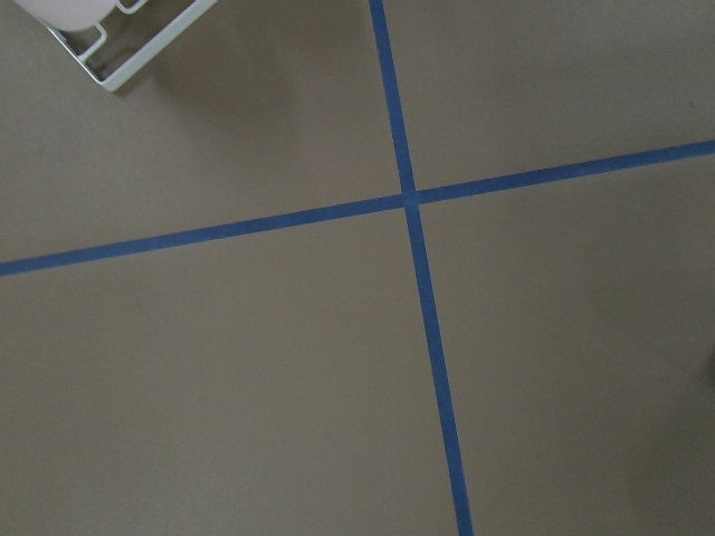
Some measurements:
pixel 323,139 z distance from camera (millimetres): 374
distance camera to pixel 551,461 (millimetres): 357
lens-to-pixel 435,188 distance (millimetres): 368
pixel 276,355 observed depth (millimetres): 370
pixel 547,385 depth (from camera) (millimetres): 359
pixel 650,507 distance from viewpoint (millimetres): 353
